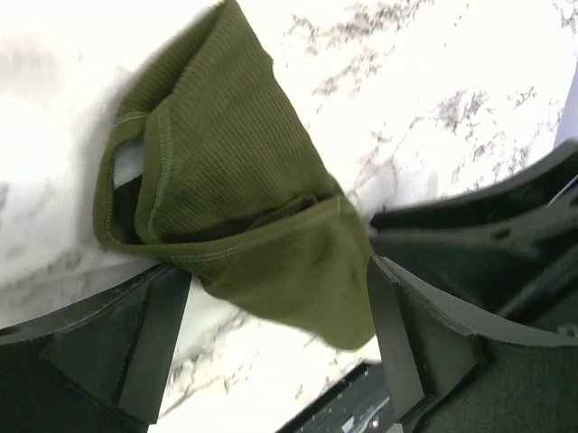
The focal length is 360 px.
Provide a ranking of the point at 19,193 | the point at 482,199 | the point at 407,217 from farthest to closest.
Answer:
the point at 407,217
the point at 482,199
the point at 19,193

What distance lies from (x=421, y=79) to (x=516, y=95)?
201 mm

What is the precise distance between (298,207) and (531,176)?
13.1 centimetres

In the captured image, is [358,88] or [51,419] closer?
[51,419]

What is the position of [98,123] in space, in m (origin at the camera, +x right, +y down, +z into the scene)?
(-0.064, -0.032, 0.116)

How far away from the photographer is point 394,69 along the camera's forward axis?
21.5cm

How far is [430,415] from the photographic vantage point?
3.33 inches

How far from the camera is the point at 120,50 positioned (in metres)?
0.114

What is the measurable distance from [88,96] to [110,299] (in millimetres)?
66

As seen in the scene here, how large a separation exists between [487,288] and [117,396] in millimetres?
173

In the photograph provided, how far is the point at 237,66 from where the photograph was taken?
13.3 centimetres

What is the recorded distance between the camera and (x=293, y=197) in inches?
6.71

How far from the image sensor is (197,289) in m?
0.164

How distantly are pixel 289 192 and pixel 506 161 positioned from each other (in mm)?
353

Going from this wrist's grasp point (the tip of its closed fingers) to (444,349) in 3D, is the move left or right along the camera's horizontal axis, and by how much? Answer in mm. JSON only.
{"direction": "right", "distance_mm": 40}

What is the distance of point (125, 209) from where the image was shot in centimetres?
12.9

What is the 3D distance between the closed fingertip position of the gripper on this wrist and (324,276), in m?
0.047

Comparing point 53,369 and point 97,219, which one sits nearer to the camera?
point 53,369

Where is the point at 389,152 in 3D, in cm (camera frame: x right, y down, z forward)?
(6.6, -4.6, 23.8)

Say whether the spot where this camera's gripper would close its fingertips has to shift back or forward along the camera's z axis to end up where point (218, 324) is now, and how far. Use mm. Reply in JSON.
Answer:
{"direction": "forward", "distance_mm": 30}

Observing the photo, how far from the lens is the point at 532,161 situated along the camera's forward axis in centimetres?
48.9

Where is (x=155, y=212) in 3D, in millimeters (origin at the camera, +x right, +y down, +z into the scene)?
(-50, -3, 130)

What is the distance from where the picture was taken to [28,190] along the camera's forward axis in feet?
0.357

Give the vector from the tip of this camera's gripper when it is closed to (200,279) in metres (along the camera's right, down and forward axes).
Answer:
(-0.033, 0.006, 0.004)

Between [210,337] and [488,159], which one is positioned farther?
[488,159]

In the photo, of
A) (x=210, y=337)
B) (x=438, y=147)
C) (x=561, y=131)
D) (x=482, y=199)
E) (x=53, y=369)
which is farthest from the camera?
(x=561, y=131)

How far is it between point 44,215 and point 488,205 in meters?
0.216
